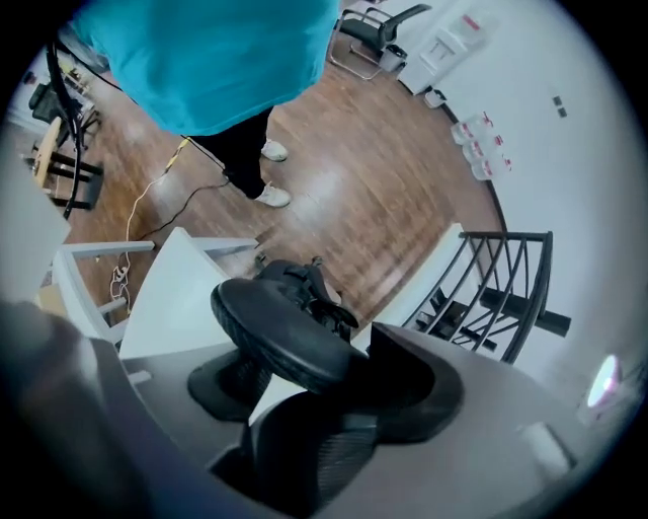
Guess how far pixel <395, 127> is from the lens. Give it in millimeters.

1080

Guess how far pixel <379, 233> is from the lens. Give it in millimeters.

1125

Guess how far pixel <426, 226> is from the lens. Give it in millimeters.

1202

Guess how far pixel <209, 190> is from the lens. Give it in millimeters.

883

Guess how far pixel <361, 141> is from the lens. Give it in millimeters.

1042

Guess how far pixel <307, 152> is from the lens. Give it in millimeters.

983

